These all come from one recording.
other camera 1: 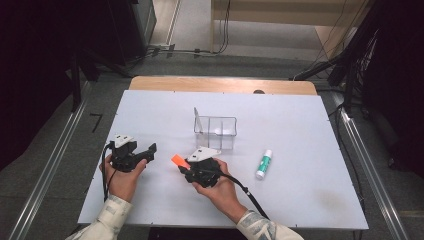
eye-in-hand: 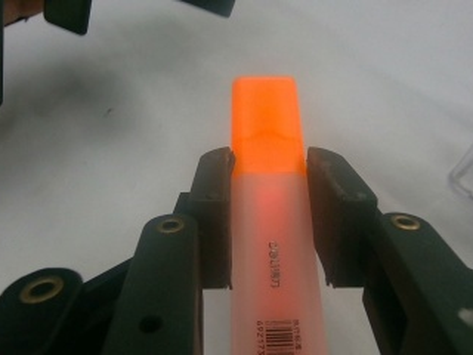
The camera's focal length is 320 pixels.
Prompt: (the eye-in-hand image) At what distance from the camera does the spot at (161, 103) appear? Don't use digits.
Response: Twenty centimetres

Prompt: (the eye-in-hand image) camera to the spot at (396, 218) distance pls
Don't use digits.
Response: Seven centimetres

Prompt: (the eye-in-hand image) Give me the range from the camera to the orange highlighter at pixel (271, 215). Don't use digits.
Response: Nine centimetres

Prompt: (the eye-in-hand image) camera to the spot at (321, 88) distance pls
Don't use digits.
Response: Nineteen centimetres

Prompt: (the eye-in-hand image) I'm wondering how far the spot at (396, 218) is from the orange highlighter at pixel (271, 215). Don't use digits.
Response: Three centimetres

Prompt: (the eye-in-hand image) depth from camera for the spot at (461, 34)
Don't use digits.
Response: Twenty-one centimetres

